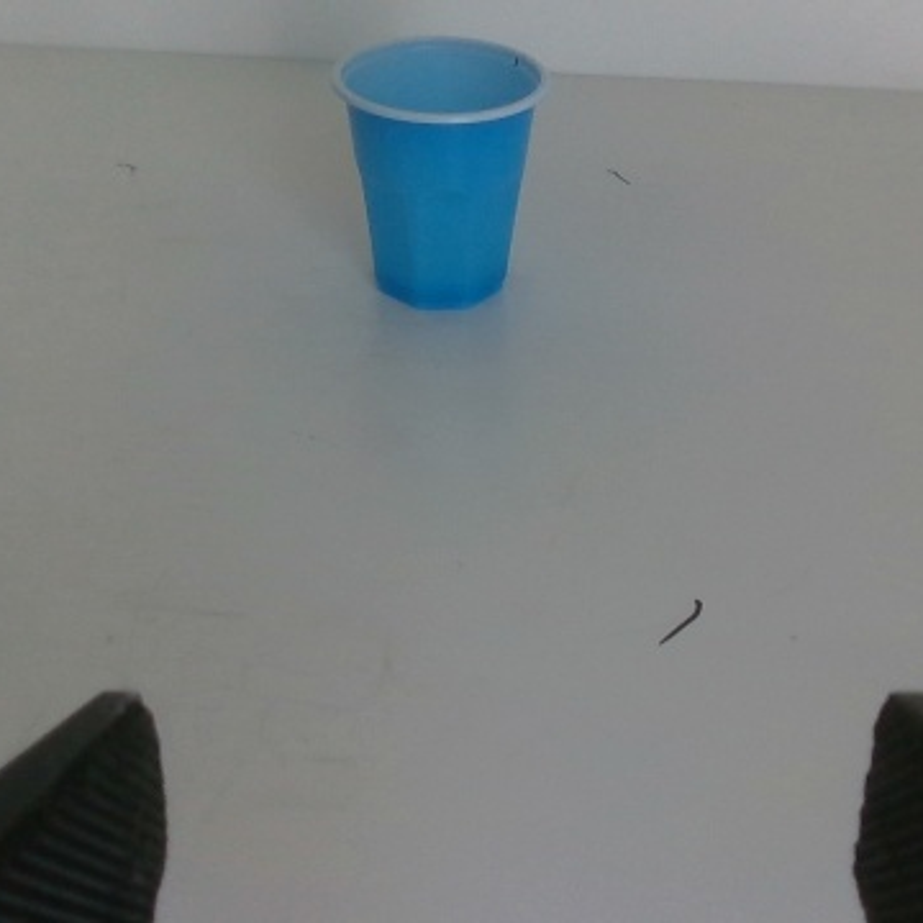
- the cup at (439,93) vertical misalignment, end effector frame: 5.0 centimeters up
